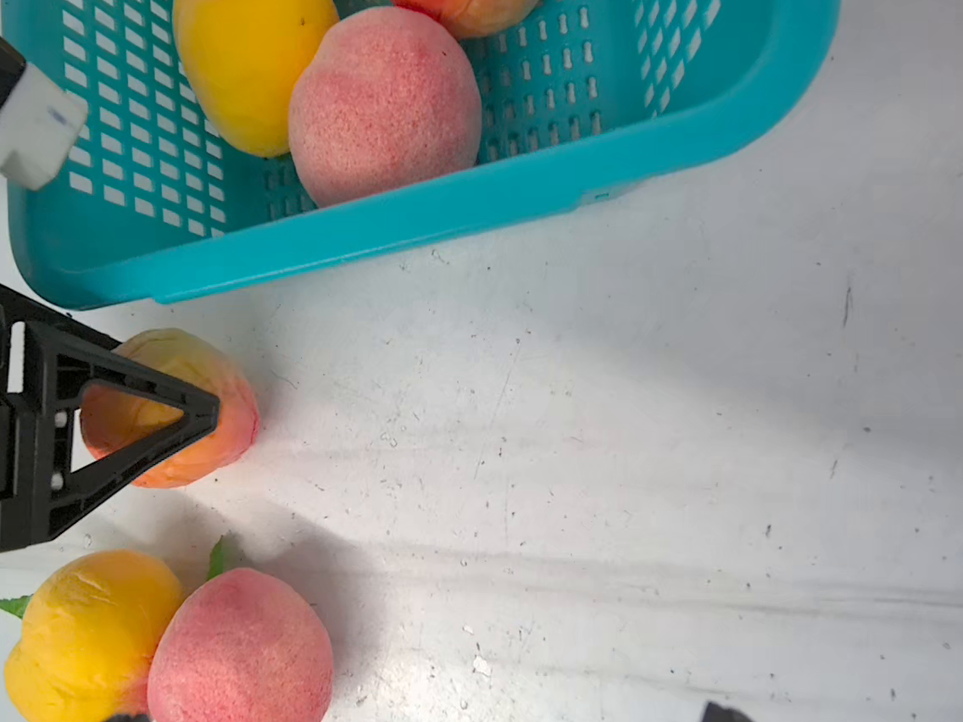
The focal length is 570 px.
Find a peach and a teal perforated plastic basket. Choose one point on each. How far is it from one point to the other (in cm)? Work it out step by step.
Peach: at (386, 96), depth ≈ 20.5 cm
Teal perforated plastic basket: at (663, 57), depth ≈ 21.2 cm
Offset in the image plane ≈ 10.5 cm
Depth offset = 21.2 - 20.5 = 0.7 cm
Total distance = √(offset in the image plane² + depth offset²) = √(10.5² + 0.7²) = 10.5 cm
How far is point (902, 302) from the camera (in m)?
0.215
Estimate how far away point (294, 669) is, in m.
0.231
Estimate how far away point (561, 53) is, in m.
0.254
